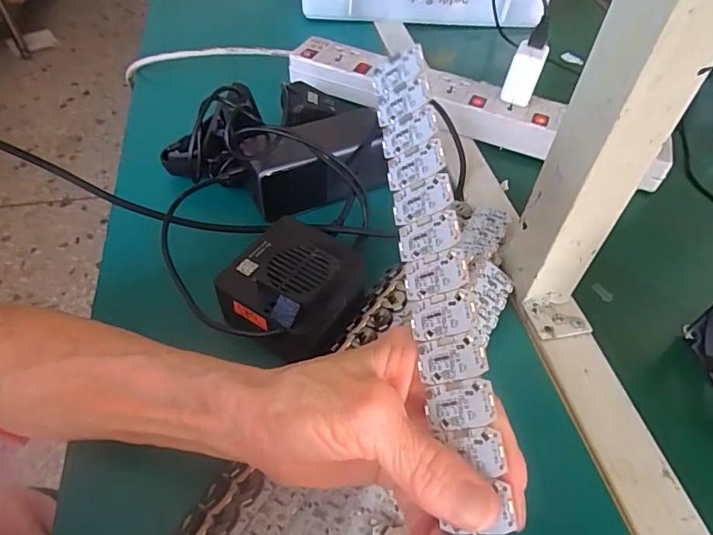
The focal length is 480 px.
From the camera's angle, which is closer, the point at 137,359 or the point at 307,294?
the point at 137,359

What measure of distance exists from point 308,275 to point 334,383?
11.2 centimetres

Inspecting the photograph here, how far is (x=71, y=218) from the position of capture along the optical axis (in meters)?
1.54

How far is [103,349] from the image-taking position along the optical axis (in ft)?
0.81

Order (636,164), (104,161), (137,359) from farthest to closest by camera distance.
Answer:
(104,161) → (636,164) → (137,359)

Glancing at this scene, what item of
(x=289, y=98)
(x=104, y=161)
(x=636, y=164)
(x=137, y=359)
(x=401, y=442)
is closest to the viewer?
(x=401, y=442)

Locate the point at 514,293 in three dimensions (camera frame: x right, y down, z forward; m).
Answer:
(0.117, 0.020, 0.354)

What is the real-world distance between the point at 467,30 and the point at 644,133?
524mm

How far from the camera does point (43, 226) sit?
1.52 meters

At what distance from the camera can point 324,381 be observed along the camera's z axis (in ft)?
0.62

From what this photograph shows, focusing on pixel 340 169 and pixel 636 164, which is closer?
pixel 636 164

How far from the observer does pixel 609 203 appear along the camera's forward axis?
0.28 m

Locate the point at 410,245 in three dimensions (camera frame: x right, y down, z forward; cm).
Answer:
(2.4, -1.0, 21.5)

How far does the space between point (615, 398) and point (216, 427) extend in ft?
0.81

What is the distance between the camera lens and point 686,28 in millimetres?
205

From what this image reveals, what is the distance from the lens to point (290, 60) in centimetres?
51.9

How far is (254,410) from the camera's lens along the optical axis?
0.20 metres

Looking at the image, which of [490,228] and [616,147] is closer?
[616,147]

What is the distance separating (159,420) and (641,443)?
10.69 inches

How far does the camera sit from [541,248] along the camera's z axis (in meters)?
0.32

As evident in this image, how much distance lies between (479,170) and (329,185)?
0.518 ft

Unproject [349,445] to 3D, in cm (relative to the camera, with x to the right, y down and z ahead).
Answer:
(-0.3, 6.6, 17.8)

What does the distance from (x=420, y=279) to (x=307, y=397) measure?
0.07 metres
